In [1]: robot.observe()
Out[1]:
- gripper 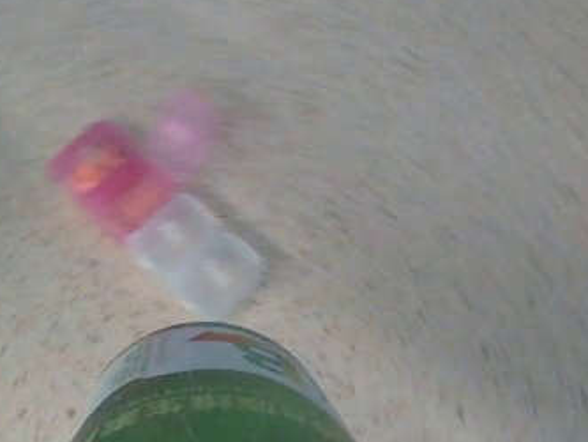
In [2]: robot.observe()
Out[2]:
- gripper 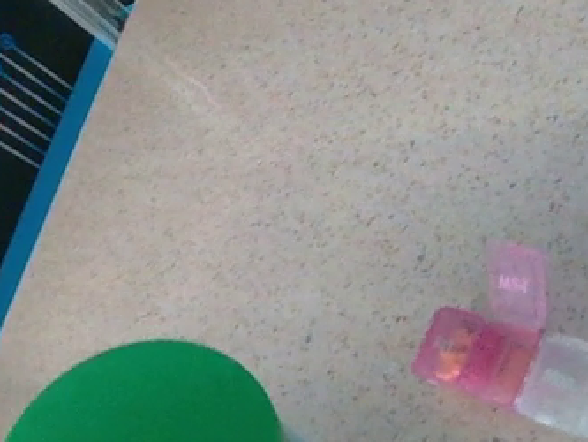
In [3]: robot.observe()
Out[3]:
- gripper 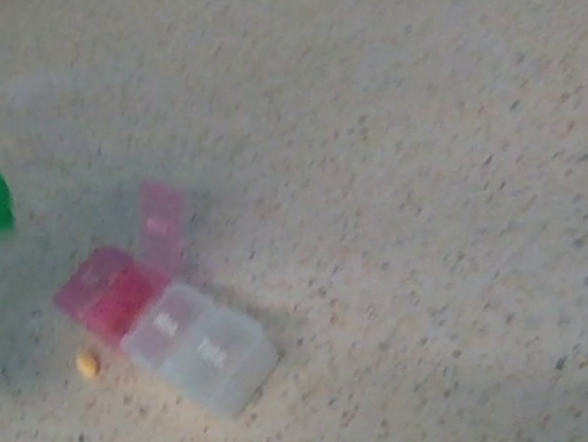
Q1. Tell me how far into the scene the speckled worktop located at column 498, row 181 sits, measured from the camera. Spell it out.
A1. thirty-one centimetres

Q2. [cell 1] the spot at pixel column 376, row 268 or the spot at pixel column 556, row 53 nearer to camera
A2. the spot at pixel column 376, row 268

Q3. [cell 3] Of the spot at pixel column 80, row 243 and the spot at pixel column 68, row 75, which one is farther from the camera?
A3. the spot at pixel column 68, row 75

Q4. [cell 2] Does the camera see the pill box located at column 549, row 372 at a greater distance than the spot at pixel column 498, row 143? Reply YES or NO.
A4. NO

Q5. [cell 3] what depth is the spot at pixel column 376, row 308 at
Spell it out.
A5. twenty-eight centimetres

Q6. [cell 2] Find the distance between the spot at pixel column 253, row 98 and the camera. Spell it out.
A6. fifty-nine centimetres

